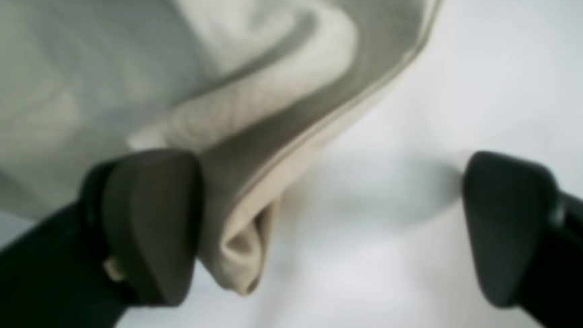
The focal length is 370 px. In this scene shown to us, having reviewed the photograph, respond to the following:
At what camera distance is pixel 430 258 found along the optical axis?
12.3cm

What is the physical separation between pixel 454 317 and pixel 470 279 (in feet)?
0.053

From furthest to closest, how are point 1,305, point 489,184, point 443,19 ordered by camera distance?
1. point 443,19
2. point 489,184
3. point 1,305

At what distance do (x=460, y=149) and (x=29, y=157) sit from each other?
0.143 metres

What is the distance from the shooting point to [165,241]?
81 mm

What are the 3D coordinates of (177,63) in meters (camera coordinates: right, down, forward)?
(-0.033, -0.029, 0.117)

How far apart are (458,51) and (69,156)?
13.1cm

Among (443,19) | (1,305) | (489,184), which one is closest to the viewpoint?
(1,305)

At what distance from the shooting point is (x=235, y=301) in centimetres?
15.8

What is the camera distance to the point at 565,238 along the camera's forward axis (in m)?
0.056

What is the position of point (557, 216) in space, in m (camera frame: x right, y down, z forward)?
(0.045, 0.009, 0.058)

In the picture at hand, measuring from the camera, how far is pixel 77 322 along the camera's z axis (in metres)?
0.068

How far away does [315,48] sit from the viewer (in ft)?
0.377

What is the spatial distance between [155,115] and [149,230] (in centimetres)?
5.6

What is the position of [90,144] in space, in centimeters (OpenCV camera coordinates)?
(-6.6, -0.6, 13.0)

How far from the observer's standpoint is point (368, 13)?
11.8 cm

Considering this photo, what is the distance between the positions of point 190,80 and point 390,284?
97 millimetres

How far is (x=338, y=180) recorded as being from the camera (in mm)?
131

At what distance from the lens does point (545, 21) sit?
10.1cm

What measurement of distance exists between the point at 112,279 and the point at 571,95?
0.415ft

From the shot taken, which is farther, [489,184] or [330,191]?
[330,191]

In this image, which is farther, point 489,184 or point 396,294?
point 396,294

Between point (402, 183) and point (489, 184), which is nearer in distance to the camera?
point (489, 184)
